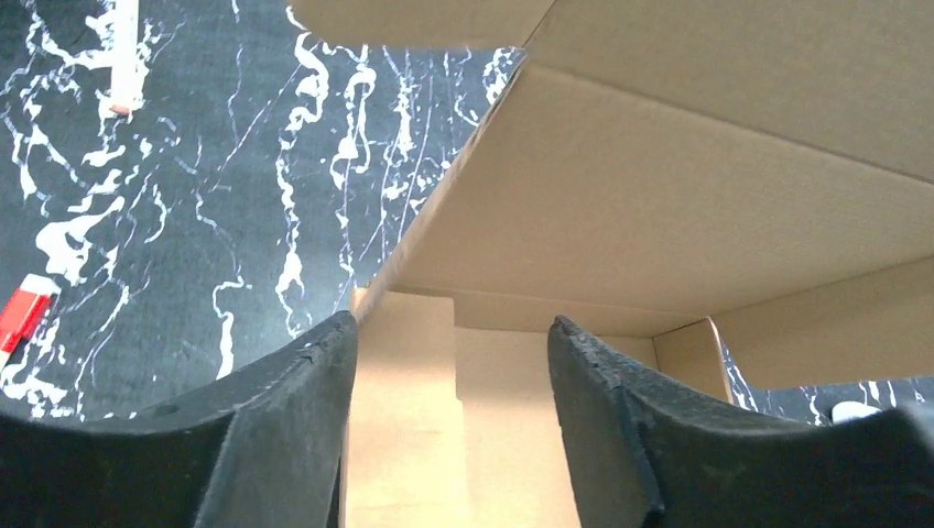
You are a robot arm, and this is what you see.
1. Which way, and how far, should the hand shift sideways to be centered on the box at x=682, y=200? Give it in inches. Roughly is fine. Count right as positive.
3
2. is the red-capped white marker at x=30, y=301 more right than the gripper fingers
No
